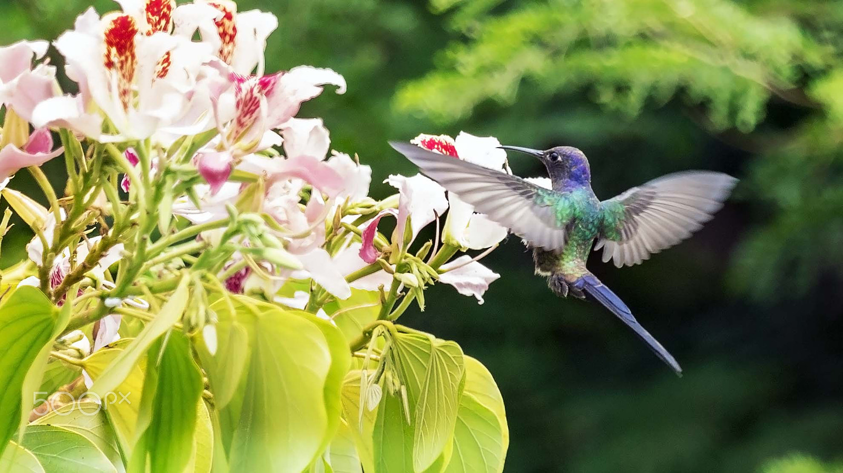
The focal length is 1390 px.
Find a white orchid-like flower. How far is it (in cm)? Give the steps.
Pixel: (459, 210)
Endpoints: (461, 132), (476, 249)
Apparent span = √((476 - 461)² + (249 - 132)²) = 118 px
Real span ≈ 4.7 cm
Depth = focal length × real span / apparent span = 1390 × 4.7 / 118 = 55.4 cm
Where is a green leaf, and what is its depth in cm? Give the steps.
Pixel: (143, 341)
Endpoints: (97, 394), (189, 277)
Apparent span = √((189 - 97)² + (394 - 277)²) = 149 px
Real span ≈ 4.5 cm
Depth = focal length × real span / apparent span = 1390 × 4.5 / 149 = 42.0 cm
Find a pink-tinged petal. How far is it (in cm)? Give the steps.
Pixel: (295, 171)
Endpoints: (242, 161), (342, 181)
Apparent span = √((342 - 242)² + (181 - 161)²) = 102 px
Real span ≈ 3.4 cm
Depth = focal length × real span / apparent span = 1390 × 3.4 / 102 = 46.3 cm
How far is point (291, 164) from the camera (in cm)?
46.4
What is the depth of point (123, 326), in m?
0.529
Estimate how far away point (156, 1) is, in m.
0.477
